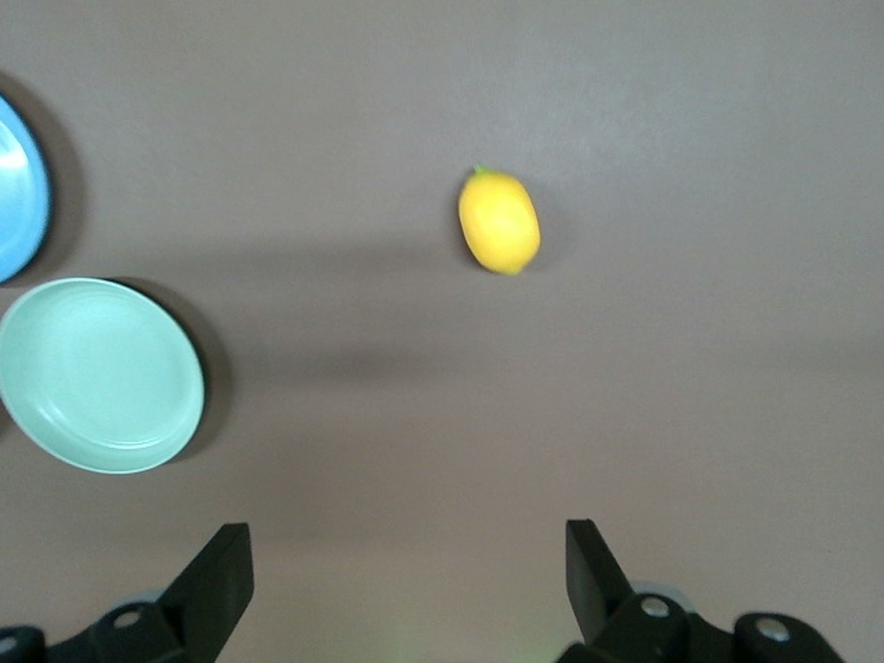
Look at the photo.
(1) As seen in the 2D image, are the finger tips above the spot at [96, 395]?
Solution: No.
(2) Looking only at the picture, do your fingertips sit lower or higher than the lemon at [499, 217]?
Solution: Lower.
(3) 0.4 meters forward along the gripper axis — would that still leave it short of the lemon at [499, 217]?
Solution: No.
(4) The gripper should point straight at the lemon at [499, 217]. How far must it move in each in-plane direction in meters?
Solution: Right 0.055 meters / up 0.120 meters.
